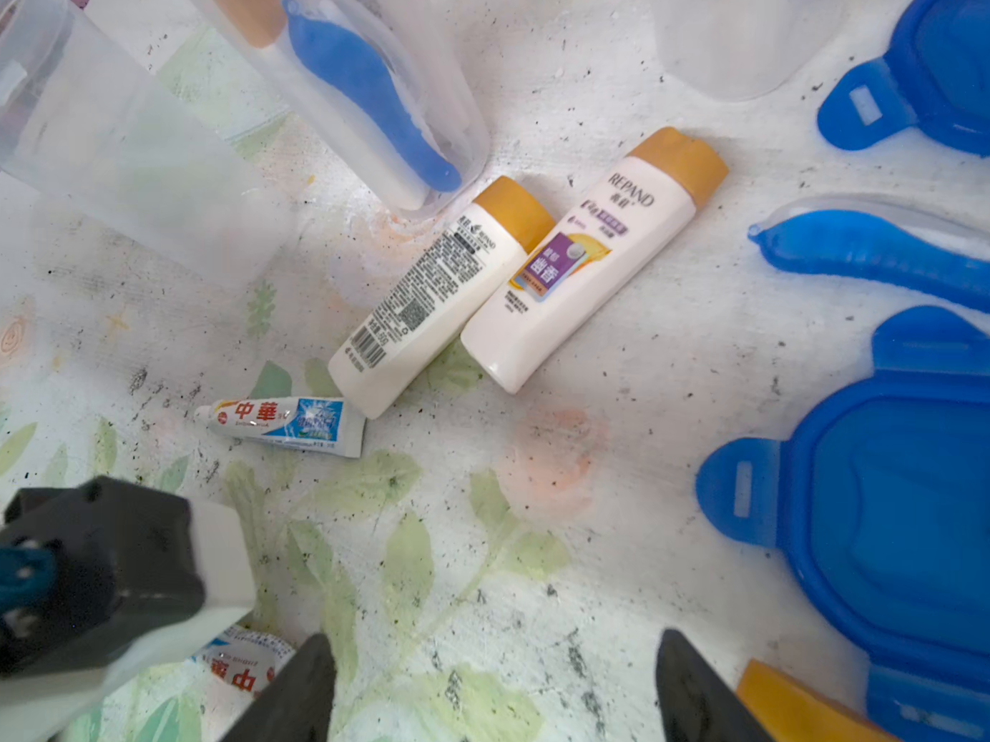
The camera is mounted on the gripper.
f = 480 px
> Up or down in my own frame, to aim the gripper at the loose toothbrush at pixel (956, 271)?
You'd move up.
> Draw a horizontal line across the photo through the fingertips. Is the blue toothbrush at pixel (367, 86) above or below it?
The blue toothbrush at pixel (367, 86) appears above the fingertips in the photo.
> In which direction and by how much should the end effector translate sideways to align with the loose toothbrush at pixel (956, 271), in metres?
Estimate: 0.15 metres right.
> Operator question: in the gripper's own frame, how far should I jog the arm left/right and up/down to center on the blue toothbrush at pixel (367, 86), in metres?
You'd move 0.05 metres left and 0.10 metres up.
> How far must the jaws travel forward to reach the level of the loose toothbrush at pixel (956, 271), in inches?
4 inches in the pointing direction.
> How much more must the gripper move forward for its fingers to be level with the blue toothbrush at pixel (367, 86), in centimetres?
Approximately 15 centimetres.
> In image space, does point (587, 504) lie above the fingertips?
Yes.
